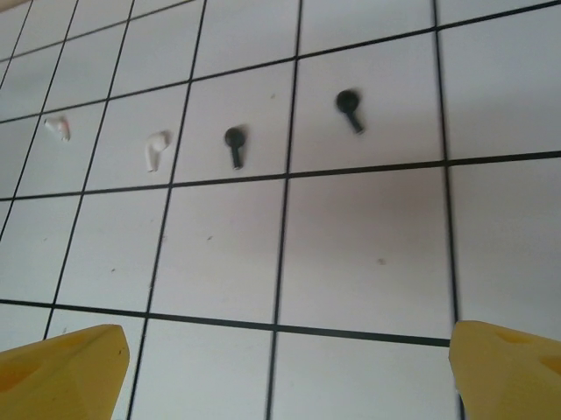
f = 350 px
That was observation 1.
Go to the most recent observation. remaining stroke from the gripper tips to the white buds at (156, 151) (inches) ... 8.6
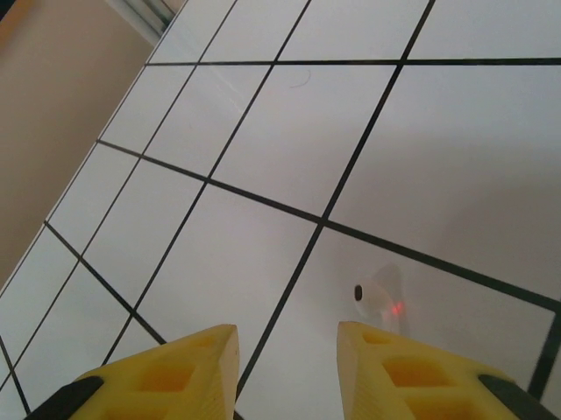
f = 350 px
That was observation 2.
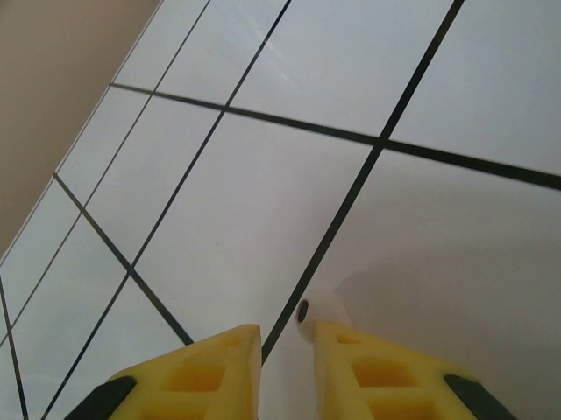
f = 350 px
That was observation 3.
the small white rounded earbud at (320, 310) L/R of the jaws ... right
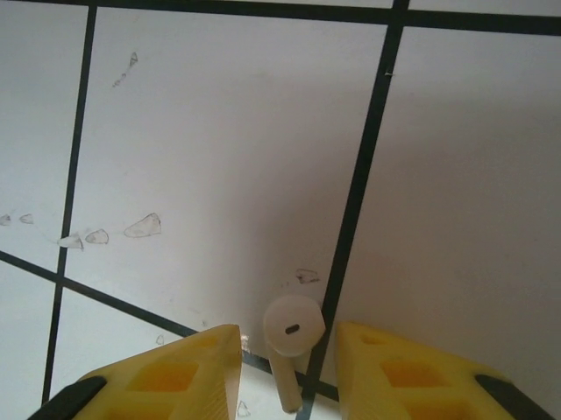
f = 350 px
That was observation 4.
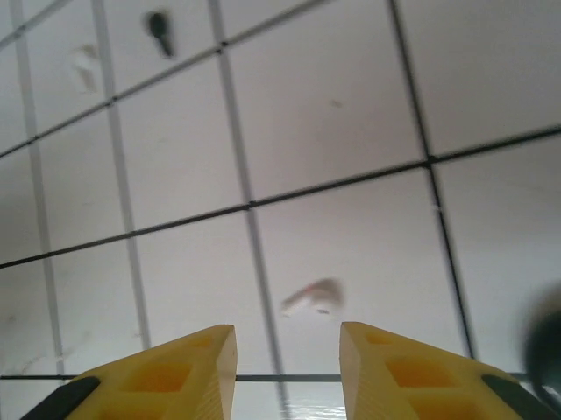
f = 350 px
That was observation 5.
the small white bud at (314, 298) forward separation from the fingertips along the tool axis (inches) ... 3.1
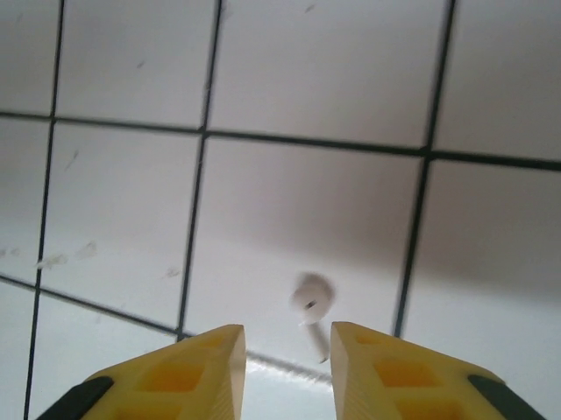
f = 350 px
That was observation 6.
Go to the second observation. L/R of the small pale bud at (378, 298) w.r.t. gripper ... right
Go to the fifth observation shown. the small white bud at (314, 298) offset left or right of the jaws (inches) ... right: 0.6
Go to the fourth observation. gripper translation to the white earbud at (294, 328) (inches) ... right: 0.1, up: 0.1 and forward: 0.1
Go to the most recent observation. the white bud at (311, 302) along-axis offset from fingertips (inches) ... 1.9
